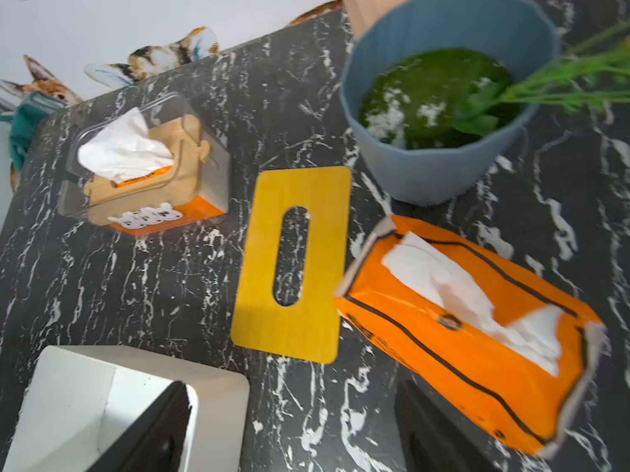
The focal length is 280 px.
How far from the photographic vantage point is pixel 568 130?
0.956ft

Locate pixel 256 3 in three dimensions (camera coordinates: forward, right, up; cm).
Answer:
(44.4, -9.5, 35.1)

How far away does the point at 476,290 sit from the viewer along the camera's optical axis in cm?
19.2

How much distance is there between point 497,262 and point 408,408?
158 millimetres

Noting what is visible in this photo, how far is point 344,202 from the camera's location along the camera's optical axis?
0.334 meters

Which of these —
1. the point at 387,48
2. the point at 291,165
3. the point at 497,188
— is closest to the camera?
the point at 387,48

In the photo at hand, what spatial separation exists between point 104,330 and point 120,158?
241 millimetres

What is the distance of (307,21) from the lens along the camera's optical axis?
0.439 m

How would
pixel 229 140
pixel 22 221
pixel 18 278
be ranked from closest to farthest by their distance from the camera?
pixel 229 140 < pixel 18 278 < pixel 22 221

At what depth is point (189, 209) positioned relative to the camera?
33.2 cm

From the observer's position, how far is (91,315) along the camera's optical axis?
0.398 meters

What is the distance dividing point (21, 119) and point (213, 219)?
607 millimetres

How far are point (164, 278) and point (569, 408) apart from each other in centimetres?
41.4

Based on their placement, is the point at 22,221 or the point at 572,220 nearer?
the point at 572,220

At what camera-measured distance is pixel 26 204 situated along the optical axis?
20.82 inches

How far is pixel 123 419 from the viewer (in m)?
0.336

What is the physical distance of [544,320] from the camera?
181 millimetres

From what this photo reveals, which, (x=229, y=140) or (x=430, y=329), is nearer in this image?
(x=430, y=329)

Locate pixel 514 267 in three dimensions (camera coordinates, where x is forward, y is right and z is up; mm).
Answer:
(213, 141, -21)

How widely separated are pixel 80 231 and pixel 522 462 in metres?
0.635

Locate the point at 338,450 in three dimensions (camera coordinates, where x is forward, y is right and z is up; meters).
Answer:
(0.266, 0.020, -0.187)

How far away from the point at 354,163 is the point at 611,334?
26.3 centimetres

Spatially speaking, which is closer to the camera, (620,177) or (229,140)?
(620,177)
